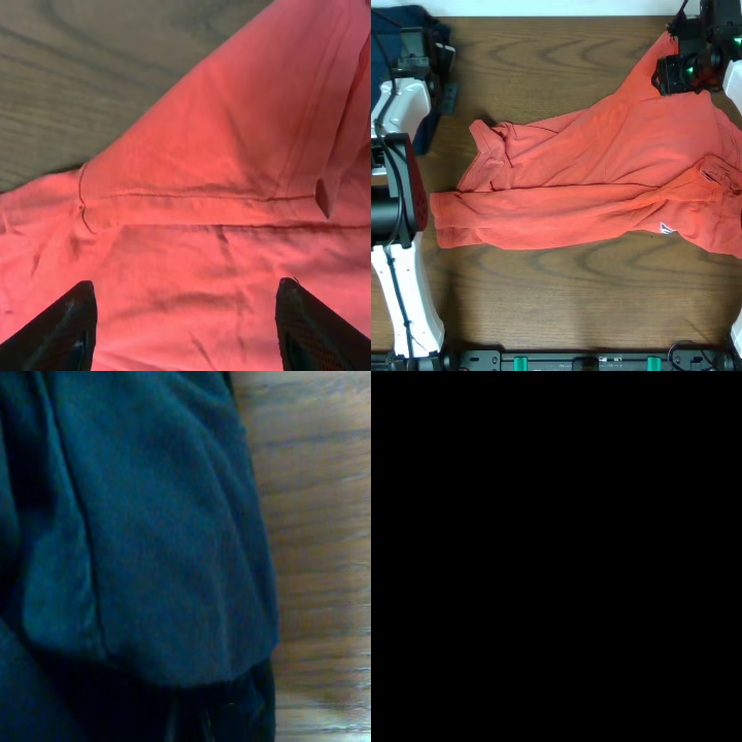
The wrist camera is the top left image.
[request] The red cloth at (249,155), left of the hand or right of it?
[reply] Right, judging by the image.
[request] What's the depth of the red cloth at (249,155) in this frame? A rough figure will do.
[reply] The camera is 7 inches from the red cloth at (249,155).
